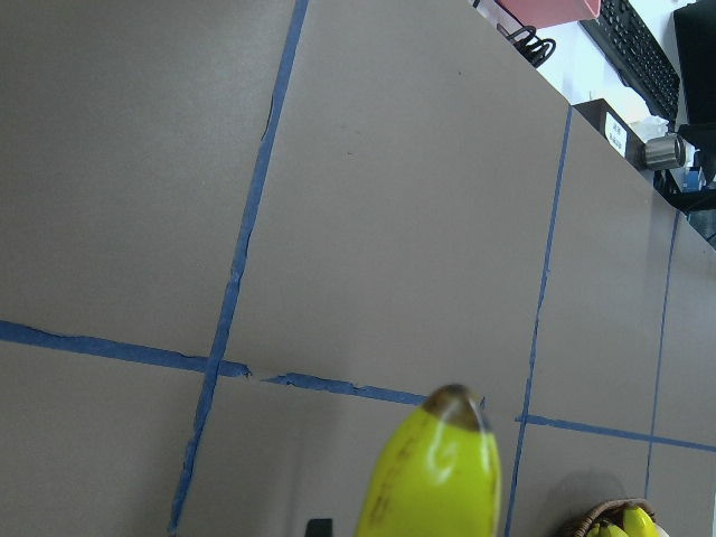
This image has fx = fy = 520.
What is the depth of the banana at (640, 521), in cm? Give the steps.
Physical size ≈ 3.4 cm
Opposite edges: (623, 521), (652, 521)
Size in pixels = 652 − 623 = 29 px
Distance from the camera = focal length × physical size / size in pixels = 520 × 3.4 / 29 = 61.0 cm
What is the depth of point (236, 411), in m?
0.358
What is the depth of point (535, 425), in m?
0.613
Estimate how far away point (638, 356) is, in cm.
81.4
